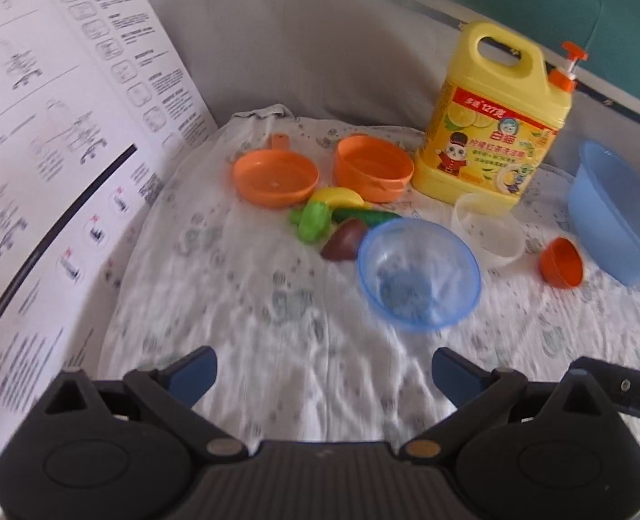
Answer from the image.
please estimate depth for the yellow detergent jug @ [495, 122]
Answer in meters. 0.310 m
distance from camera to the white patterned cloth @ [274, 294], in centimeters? 28.1 cm
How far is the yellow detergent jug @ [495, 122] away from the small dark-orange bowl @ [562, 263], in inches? 7.6 in
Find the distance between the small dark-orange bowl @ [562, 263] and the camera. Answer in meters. 0.342 m
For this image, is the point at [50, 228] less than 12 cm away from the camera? no
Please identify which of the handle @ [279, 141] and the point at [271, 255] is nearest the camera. the point at [271, 255]
